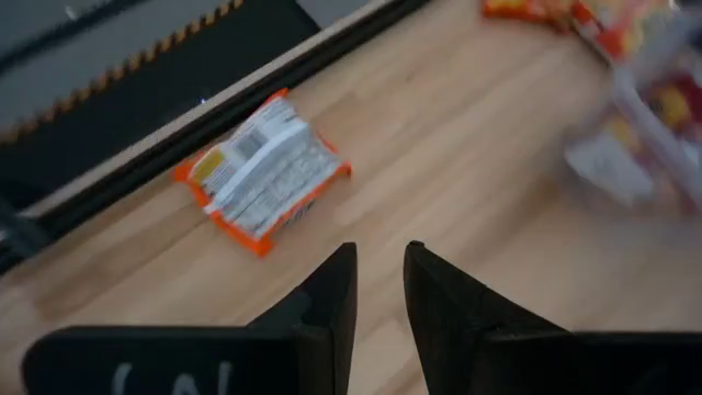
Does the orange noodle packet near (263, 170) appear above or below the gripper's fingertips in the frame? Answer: above
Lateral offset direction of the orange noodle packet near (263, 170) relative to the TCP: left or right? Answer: left
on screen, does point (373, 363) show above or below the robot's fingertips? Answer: below
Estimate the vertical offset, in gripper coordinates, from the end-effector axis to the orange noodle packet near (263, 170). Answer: 3.2 centimetres down
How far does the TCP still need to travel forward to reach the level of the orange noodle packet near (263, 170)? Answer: ~22.6 centimetres
